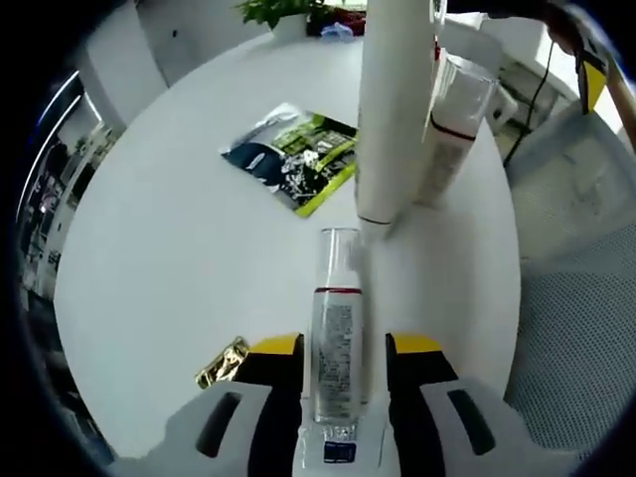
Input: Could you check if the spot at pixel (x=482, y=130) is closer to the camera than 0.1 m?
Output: no
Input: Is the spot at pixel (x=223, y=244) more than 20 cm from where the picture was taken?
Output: no
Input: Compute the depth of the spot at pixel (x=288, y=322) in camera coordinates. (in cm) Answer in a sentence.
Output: The depth of the spot at pixel (x=288, y=322) is 13.7 cm.
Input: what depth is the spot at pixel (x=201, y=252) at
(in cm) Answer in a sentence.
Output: From where the picture was taken, the spot at pixel (x=201, y=252) is about 16.1 cm away.
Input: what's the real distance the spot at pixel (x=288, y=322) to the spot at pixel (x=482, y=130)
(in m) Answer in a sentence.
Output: distance from the spot at pixel (x=288, y=322) to the spot at pixel (x=482, y=130) is roughly 0.333 m
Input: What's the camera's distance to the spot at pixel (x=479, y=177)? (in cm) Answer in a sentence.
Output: The spot at pixel (x=479, y=177) sits 18.1 cm from the camera.
